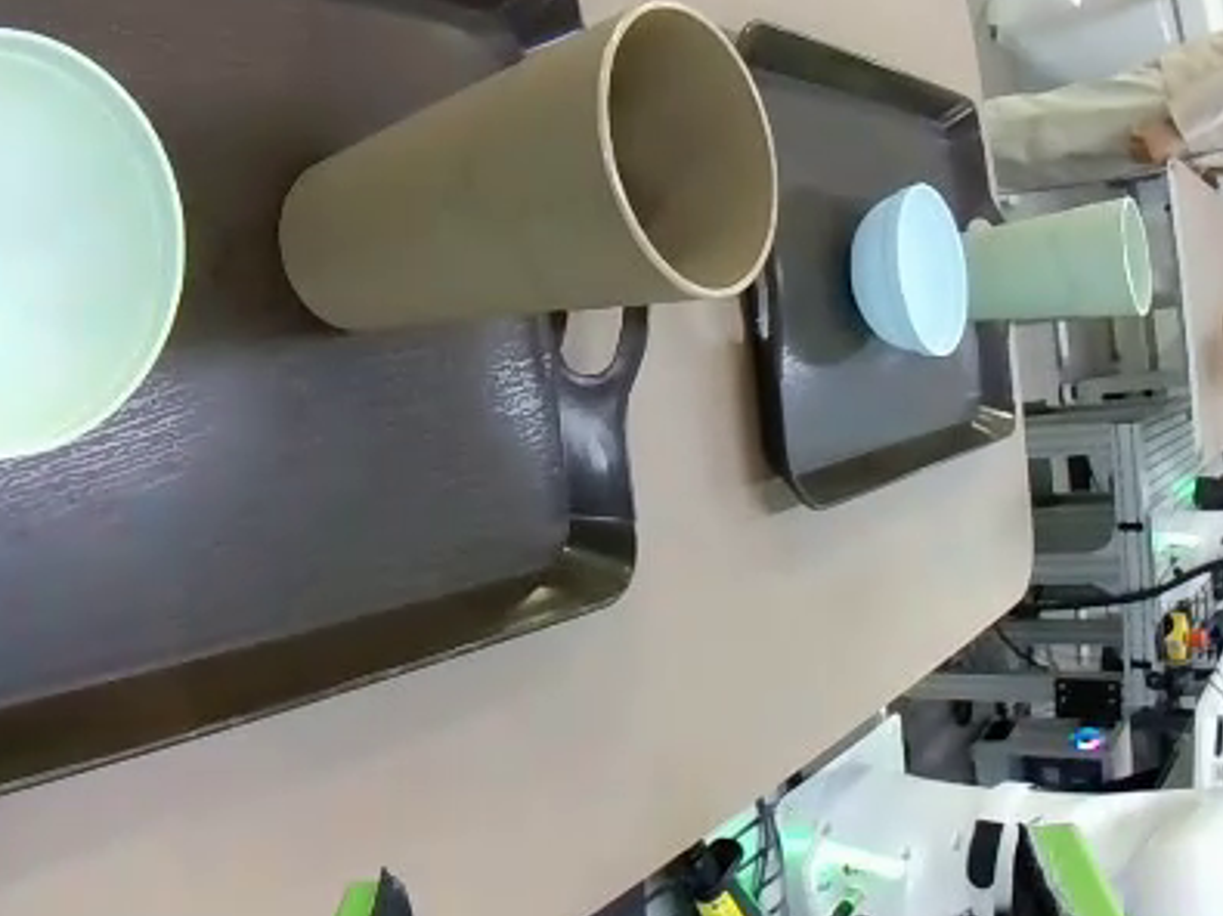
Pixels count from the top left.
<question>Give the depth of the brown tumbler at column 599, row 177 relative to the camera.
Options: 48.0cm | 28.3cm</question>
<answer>28.3cm</answer>
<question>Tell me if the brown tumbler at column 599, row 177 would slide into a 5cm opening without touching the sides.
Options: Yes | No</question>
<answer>No</answer>
